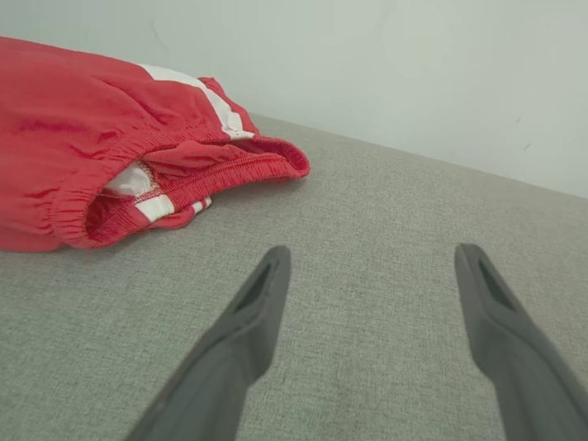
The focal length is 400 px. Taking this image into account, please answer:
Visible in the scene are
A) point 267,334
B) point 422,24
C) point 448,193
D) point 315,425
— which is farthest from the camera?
point 422,24

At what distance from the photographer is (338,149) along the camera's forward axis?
1.446 ft

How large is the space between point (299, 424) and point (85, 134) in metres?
0.224

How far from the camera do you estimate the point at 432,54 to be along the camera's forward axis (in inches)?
22.83

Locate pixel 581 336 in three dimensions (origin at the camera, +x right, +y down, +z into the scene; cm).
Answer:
(19.8, 8.0, 24.2)

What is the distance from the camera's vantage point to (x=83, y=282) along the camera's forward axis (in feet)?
0.827

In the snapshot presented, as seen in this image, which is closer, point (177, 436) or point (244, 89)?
point (177, 436)

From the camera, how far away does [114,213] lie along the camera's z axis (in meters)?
0.275

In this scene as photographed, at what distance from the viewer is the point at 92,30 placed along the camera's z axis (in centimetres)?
69.2

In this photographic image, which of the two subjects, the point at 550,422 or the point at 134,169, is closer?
the point at 550,422

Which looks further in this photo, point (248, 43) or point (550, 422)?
point (248, 43)

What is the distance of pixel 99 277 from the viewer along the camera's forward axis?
256 mm

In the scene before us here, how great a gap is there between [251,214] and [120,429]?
166 millimetres

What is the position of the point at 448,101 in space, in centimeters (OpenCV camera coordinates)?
(23.9, -18.6, 60.5)

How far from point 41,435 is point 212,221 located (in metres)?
0.158

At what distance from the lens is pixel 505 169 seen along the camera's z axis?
631mm

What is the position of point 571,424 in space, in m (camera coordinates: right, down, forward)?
(0.044, 0.033, 0.055)

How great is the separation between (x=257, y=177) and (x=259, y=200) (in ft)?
0.084

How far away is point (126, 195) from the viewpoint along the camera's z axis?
28.1cm

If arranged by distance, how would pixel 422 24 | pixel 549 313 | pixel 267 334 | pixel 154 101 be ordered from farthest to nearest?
pixel 422 24, pixel 154 101, pixel 549 313, pixel 267 334

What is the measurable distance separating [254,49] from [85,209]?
0.475 m

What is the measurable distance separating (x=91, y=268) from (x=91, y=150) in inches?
2.96

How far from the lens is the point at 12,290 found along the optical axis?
0.247m
